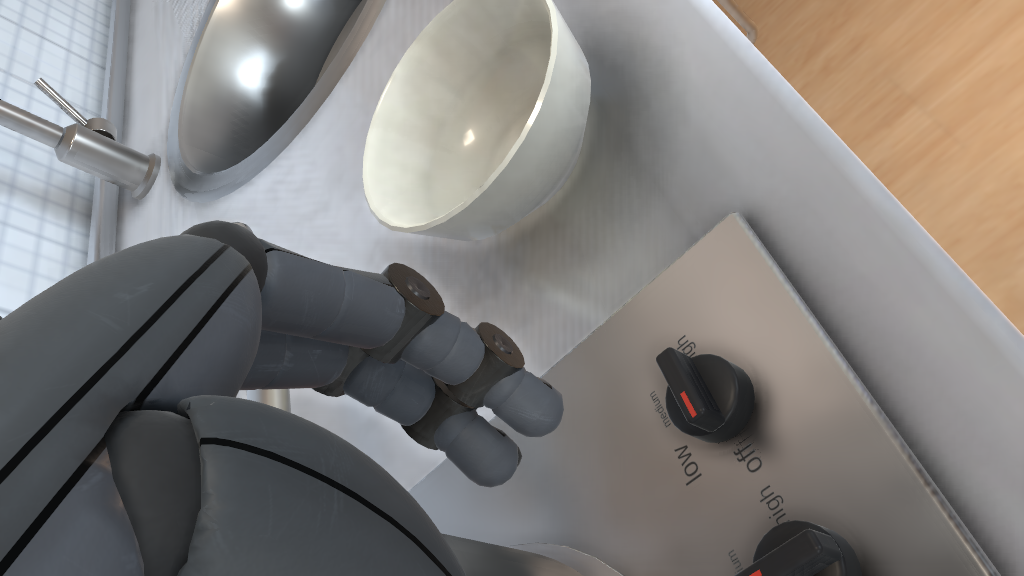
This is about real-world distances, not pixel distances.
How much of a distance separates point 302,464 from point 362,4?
3.306 feet

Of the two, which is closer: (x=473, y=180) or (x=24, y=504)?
(x=24, y=504)

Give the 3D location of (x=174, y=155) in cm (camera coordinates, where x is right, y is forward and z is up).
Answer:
(-34.5, 85.6, 13.5)

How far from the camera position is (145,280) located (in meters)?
0.09

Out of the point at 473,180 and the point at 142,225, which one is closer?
the point at 473,180

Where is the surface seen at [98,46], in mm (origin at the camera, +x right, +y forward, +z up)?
(-576, 1165, 336)

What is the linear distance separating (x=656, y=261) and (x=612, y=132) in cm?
8.1

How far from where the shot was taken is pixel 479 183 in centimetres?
45.3

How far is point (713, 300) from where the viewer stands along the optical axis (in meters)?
0.32

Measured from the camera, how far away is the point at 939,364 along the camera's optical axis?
0.854 feet

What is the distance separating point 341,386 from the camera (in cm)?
16.2

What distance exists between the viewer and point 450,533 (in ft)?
1.23

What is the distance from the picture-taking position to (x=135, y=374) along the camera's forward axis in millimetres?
81

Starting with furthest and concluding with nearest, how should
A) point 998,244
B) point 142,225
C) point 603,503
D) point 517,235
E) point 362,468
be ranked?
point 998,244 → point 142,225 → point 517,235 → point 603,503 → point 362,468

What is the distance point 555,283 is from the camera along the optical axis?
0.40 meters

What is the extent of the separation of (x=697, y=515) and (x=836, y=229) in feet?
0.37

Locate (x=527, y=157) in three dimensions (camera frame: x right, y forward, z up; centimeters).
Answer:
(0.7, 35.8, 5.6)

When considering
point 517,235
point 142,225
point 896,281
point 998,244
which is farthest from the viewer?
point 998,244

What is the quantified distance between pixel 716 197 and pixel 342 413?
25.3cm

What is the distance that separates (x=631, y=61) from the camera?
1.353 feet

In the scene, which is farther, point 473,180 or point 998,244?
point 998,244

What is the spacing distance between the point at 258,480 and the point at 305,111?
62.3 cm

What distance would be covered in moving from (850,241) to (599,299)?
113 mm
